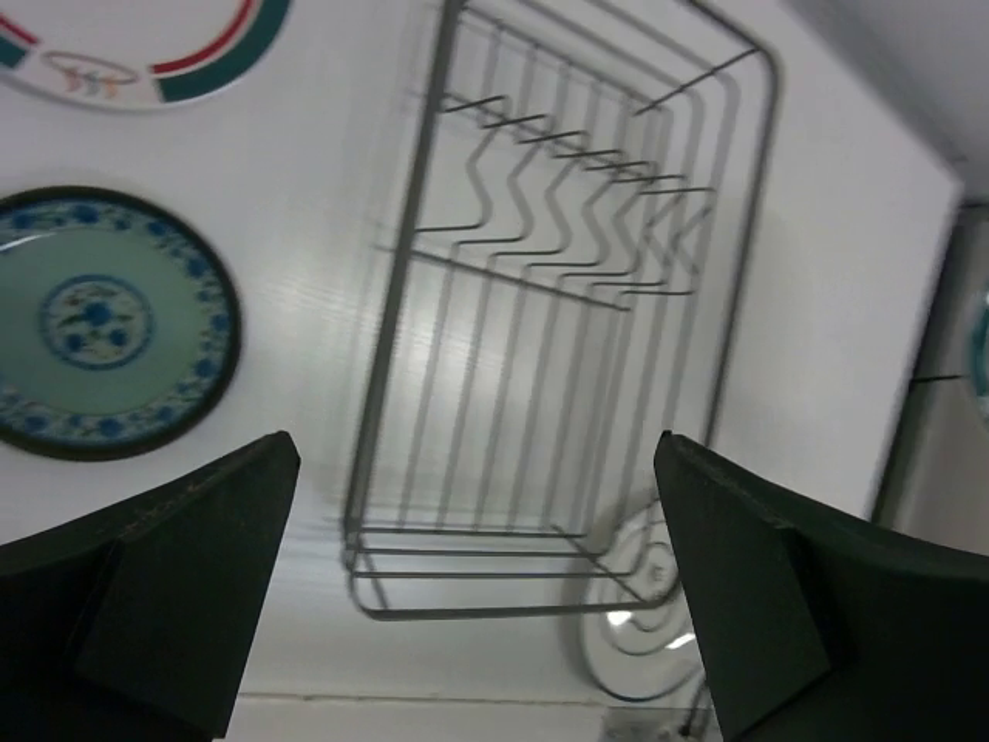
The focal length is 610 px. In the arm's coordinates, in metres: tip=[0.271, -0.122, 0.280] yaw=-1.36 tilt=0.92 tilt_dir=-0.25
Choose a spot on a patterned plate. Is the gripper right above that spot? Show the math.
Patterned plate: at (121, 313)
Where the gripper would land: (267, 372)
Offset right in the image ≈ -0.080 m
Offset up in the image ≈ 0.039 m
Image right, in the arm's axes = (cos(yaw), sin(yaw)) = (cos(-1.36), sin(-1.36)) = (0.209, -0.978)
Image up, in the arm's axes = (-sin(yaw), cos(yaw)) = (0.978, 0.209)
Move = offset right * image right + offset up * image up = -0.080 * (0.209, -0.978) + 0.039 * (0.978, 0.209) = (0.021, 0.086) m
Target = tip + move = (0.271, -0.122) + (0.021, 0.086) = (0.292, -0.036) m
Length of the move = sqrt(0.021^2 + 0.086^2) = 0.089 m
Lined up (within 0.02 m)? 0.089 >= 0.02, so no
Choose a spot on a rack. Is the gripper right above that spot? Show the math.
Rack: at (558, 235)
Where the gripper would land: (267, 372)
Offset right in the image ≈ 0.221 m
Offset up in the image ≈ 0.100 m
Image right, in the arm's axes = (cos(yaw), sin(yaw)) = (cos(-1.36), sin(-1.36)) = (0.209, -0.978)
Image up, in the arm's axes = (-sin(yaw), cos(yaw)) = (0.978, 0.209)
Move = offset right * image right + offset up * image up = 0.221 * (0.209, -0.978) + 0.100 * (0.978, 0.209) = (0.144, -0.195) m
Target = tip + move = (0.271, -0.122) + (0.144, -0.195) = (0.415, -0.317) m
Length of the move = sqrt(0.144^2 + (-0.195)^2) = 0.242 m
Lined up (within 0.02 m)? 0.242 >= 0.02, so no
